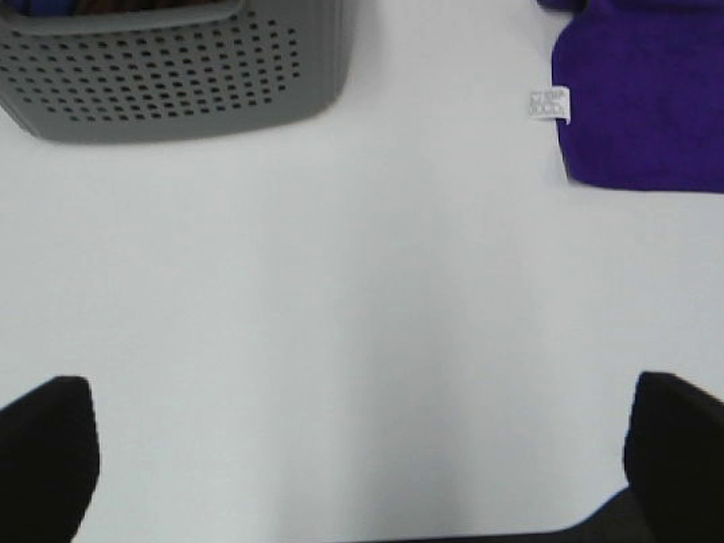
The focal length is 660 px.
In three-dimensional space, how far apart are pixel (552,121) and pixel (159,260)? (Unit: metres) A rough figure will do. 0.29
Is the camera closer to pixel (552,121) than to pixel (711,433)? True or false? False.
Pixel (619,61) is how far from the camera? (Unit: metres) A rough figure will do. 0.49
